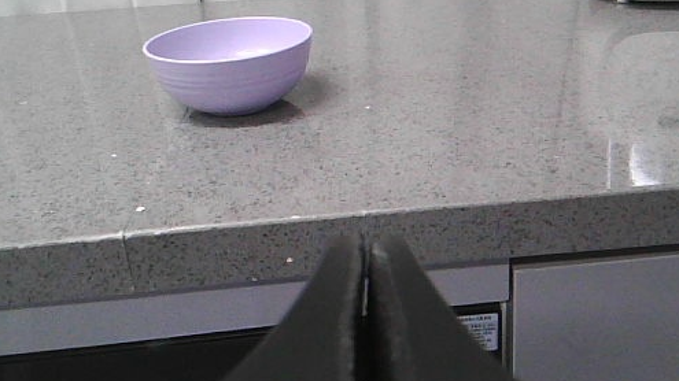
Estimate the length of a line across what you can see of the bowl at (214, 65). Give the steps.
Actual size ≈ 11.5 cm
Opposite edges: (151, 65), (305, 65)
Size in the image = 305 - 151 = 154 px
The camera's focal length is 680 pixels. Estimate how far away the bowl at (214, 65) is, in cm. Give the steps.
Distance from the camera = focal length * actual size / size in the image = 680 * 11.5 / 154 = 50.8 cm
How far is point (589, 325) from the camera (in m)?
0.45
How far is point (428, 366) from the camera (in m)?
0.08
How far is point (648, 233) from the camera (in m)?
0.41
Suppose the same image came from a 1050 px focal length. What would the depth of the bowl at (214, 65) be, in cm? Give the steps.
Distance from the camera = focal length * actual size / size in the image = 1050 * 11.5 / 154 = 78.4 cm
